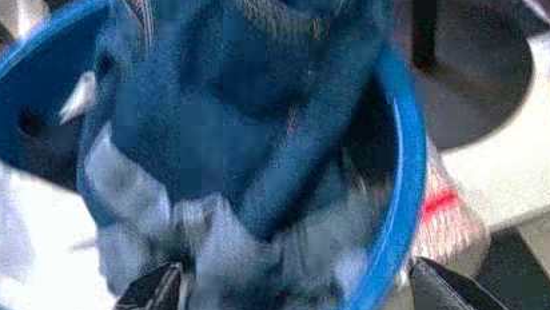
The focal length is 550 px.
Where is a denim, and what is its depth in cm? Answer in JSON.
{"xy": [242, 38], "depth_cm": 27.1}
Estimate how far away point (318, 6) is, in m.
0.258
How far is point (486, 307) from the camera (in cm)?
8.9
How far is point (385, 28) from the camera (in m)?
0.279
